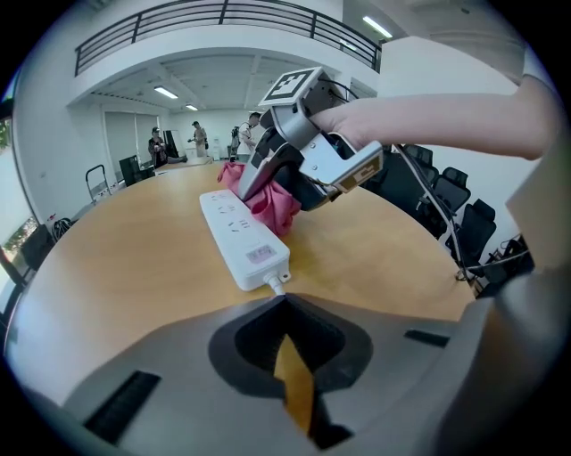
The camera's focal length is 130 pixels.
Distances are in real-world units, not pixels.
How far is the point at column 283, row 265 from the point at column 242, row 233? Answer in a sentence.
=> The direct distance between the point at column 283, row 265 and the point at column 242, row 233 works out to 2.3 in.
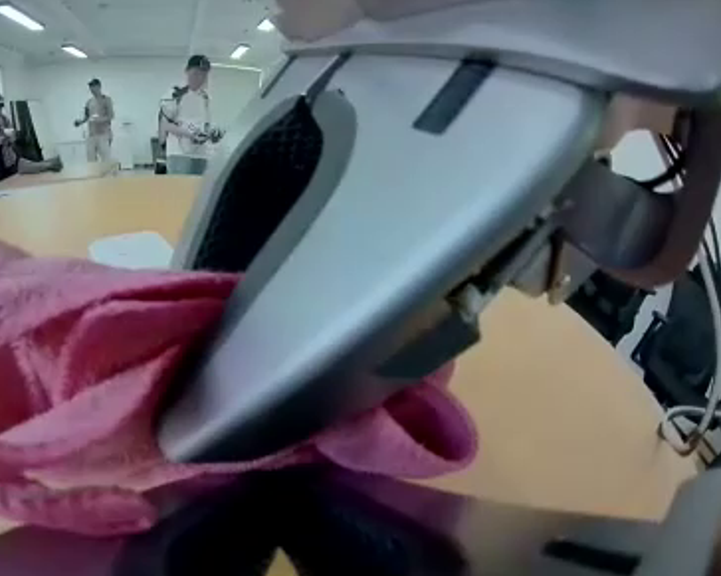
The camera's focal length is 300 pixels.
How far is the point at column 298, row 66 from the point at column 205, row 491? Answer in a sentence.
=> The direct distance between the point at column 298, row 66 and the point at column 205, row 491 works out to 5.4 in.
